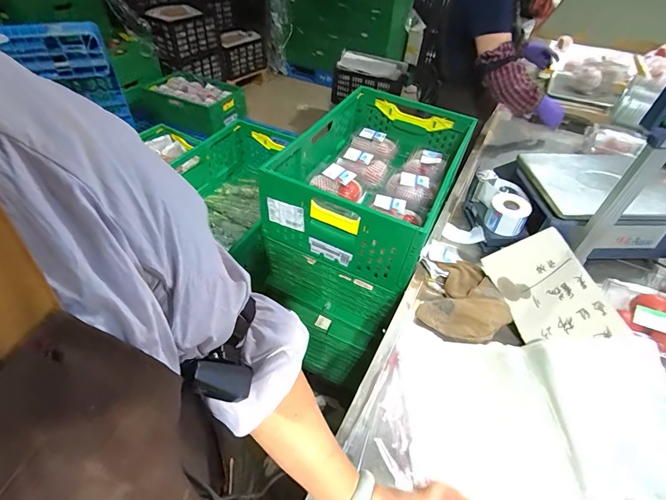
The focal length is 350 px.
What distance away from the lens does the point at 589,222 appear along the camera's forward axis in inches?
30.13

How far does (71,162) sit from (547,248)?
81.0 cm

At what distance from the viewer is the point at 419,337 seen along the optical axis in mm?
711

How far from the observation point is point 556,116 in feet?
4.22

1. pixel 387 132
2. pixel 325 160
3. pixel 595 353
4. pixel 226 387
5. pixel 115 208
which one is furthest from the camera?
pixel 387 132

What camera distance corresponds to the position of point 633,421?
0.58 meters

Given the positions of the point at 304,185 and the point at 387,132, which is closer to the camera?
the point at 304,185

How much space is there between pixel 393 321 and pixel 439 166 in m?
0.57

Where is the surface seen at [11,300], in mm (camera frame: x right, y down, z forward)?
(-144, 22, 156)

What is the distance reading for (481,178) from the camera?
0.92 m

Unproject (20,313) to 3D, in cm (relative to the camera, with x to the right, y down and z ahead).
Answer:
(-14.3, 2.9, 15.8)

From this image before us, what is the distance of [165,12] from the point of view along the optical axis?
226.3 cm

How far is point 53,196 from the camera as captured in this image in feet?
0.54

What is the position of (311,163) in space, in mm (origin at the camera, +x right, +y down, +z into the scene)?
(-64, -254, 1022)

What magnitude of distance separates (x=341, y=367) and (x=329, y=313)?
204mm

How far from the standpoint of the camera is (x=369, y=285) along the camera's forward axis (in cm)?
84.3

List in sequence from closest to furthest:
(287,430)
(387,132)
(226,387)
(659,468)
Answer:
(226,387) < (287,430) < (659,468) < (387,132)

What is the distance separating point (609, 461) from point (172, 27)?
288.6 cm

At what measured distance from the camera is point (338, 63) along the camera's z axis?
2269 mm

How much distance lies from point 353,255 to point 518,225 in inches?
15.95

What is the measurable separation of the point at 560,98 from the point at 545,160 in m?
0.68

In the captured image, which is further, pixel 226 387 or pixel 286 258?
pixel 286 258

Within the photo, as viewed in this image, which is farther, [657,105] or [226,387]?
[657,105]
